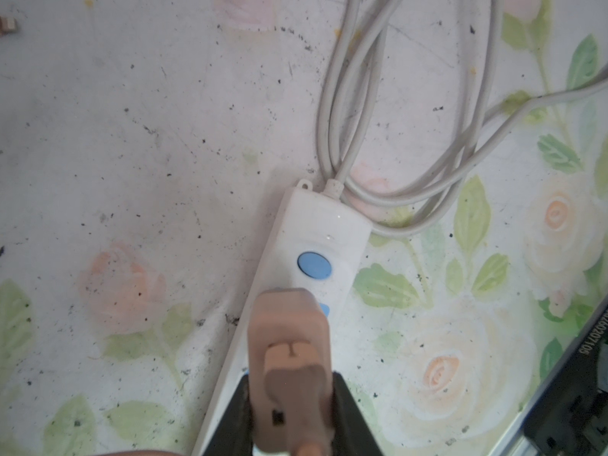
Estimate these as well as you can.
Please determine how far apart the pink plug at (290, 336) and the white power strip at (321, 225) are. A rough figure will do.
Approx. 3 inches.
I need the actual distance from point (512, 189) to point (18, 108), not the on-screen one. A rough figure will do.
Approx. 13 inches.
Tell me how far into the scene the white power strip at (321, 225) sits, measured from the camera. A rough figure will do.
Approx. 6 inches.
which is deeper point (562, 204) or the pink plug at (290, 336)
Point (562, 204).
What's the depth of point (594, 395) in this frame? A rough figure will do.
Approx. 8 inches.
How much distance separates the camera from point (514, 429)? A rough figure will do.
Approx. 8 inches.
